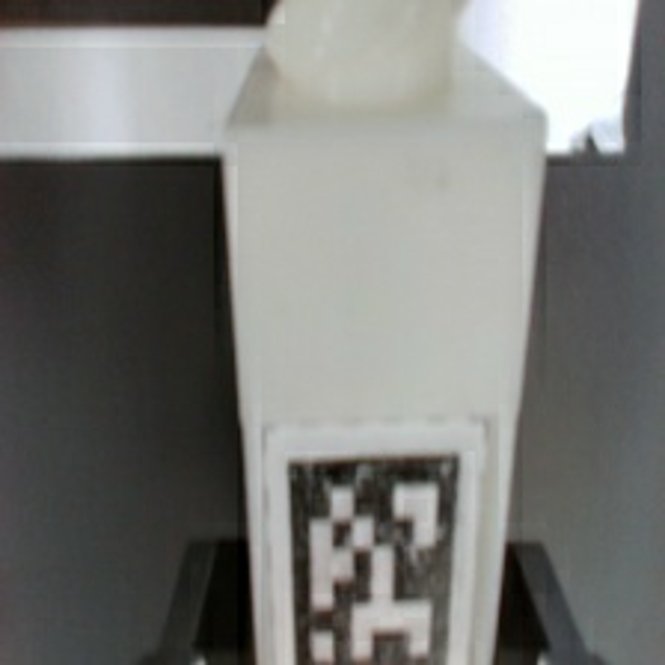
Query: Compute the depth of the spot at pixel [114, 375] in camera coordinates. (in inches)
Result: 3.4 inches
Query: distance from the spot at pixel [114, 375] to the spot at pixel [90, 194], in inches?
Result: 0.8 inches
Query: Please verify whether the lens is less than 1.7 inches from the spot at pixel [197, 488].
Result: Nope
